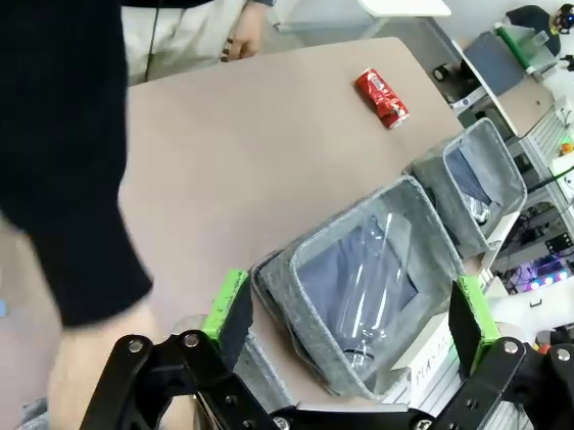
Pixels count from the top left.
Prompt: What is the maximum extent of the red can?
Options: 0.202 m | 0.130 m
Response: 0.130 m

